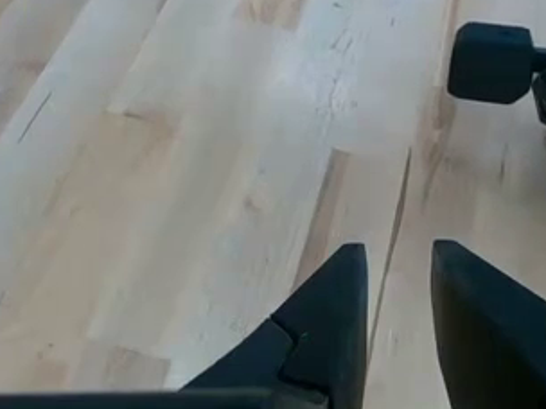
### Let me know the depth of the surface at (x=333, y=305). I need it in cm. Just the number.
7.9

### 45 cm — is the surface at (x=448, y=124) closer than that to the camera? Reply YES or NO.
YES

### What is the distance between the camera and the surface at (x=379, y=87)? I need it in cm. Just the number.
35.6

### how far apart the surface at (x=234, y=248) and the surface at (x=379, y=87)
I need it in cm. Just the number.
13.7

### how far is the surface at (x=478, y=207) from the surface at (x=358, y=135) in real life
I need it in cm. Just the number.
8.0

